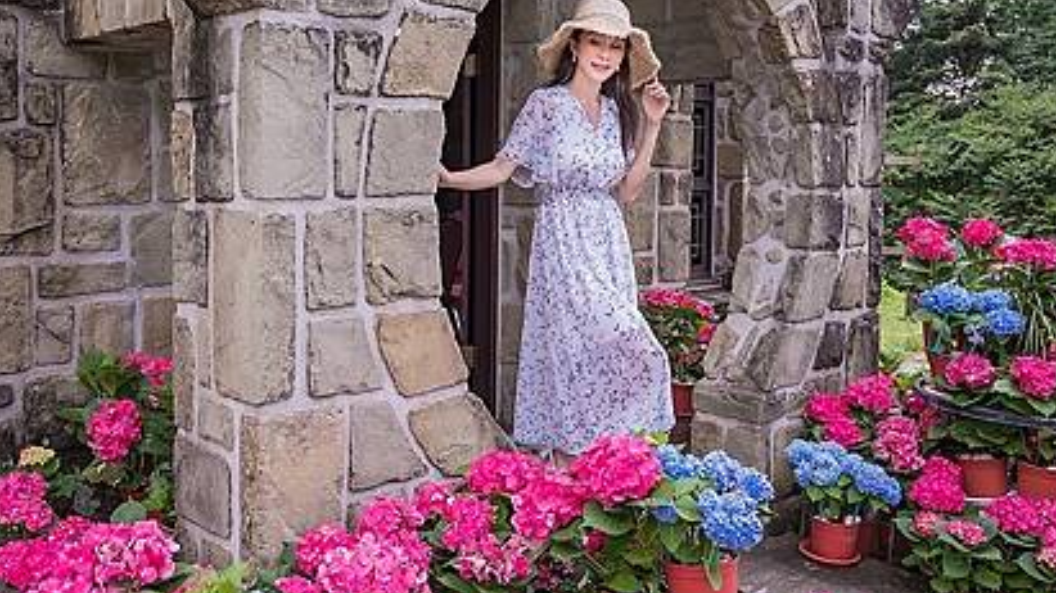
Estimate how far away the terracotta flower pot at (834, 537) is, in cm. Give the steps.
Edge pixels: (807, 539), (862, 539)
Real span ≈ 19.2 cm
Span in the image = 862 - 807 = 55 px
Focal length ≈ 1080 px
Depth = focal length * real span / span in the image = 1080 * 19.2 / 55 = 377.0 cm
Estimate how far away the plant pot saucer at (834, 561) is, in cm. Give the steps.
Edge pixels: (797, 544), (862, 560)
Real span ≈ 23.3 cm
Span in the image = sqrt((862 - 797)^2 + (560 - 544)^2) = 67 px
Depth = focal length * real span / span in the image = 1080 * 23.3 / 67 = 375.6 cm
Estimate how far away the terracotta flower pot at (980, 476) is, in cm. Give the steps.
Edge pixels: (960, 472), (1008, 472)
Real span ≈ 16.6 cm
Span in the image = 1008 - 960 = 48 px
Depth = focal length * real span / span in the image = 1080 * 16.6 / 48 = 373.5 cm
